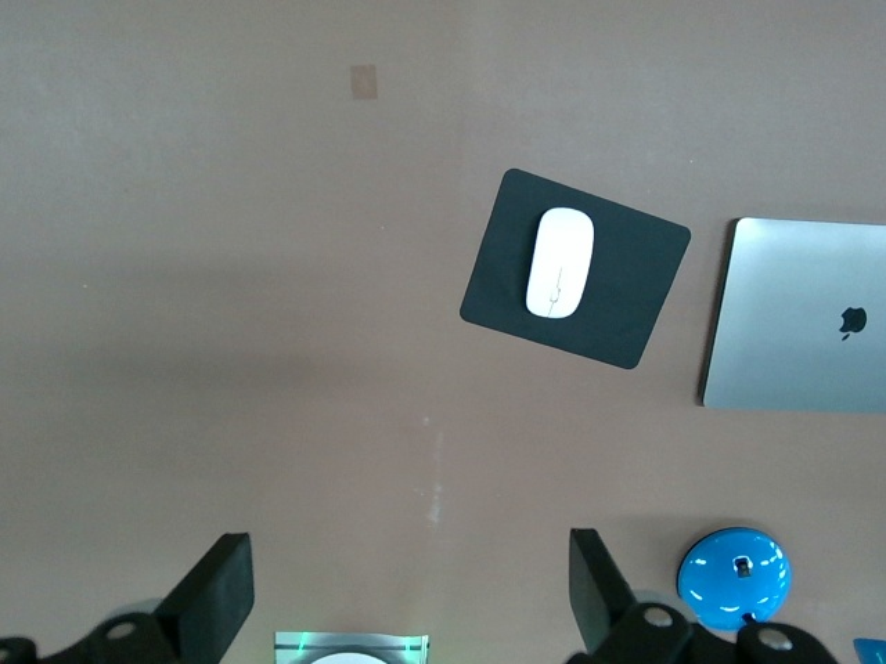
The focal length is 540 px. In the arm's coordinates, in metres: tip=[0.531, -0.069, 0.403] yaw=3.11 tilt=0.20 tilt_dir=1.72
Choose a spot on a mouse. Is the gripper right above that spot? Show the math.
Mouse: pixel (559, 262)
Going straight down, the gripper lands at: (422, 285)
Gap right in the image ≈ 0.138 m
Gap up in the image ≈ 0.024 m
Image right, in the arm's axes = (cos(yaw), sin(yaw)) = (cos(3.11), sin(3.11)) = (-1.000, 0.032)
Image up, in the arm's axes = (-sin(yaw), cos(yaw)) = (-0.032, -1.000)
Move = gap right * image right + gap up * image up = 0.138 * (-1.000, 0.032) + 0.024 * (-0.032, -1.000) = (-0.139, -0.020) m
New position = tip + move = (0.531, -0.069) + (-0.139, -0.020) = (0.392, -0.089) m
Length of the move = sqrt((-0.139)^2 + (-0.020)^2) = 0.140 m
Lined up (within 0.02 m)? 0.140 >= 0.02, so no
